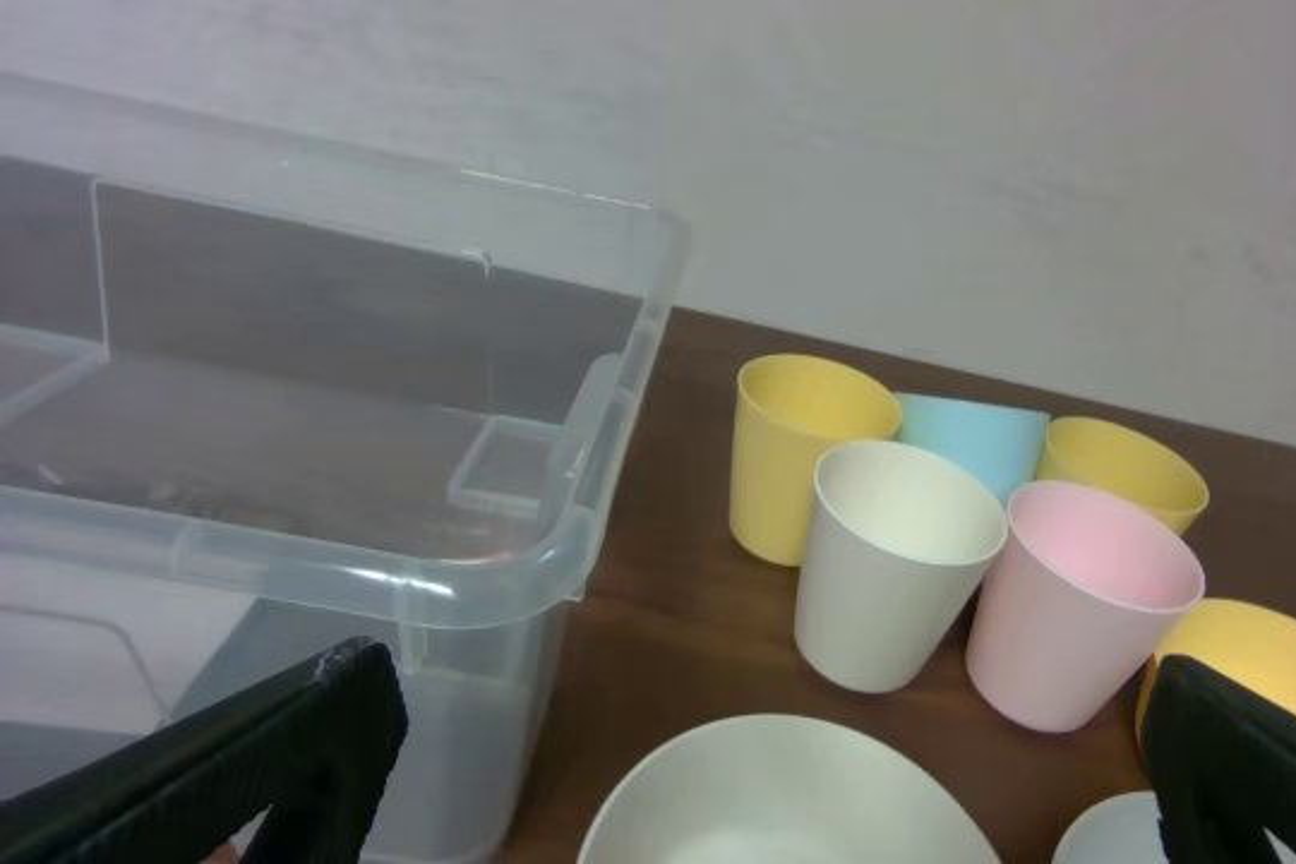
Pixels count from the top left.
> The pink cup, length end to end?
(A) 46 mm
(B) 99 mm
B
> More than 100 mm wide: is that true of the pink cup?
(A) Yes
(B) No
B
> If you measured straight from the yellow bowl located at [1278, 656] to the pink cup located at [1095, 598] with a ruler, what would you get?
(A) 238 mm
(B) 139 mm
B
> depth check: the pink cup vs the yellow bowl located at [1278, 656], which is farther
(A) the yellow bowl
(B) the pink cup
A
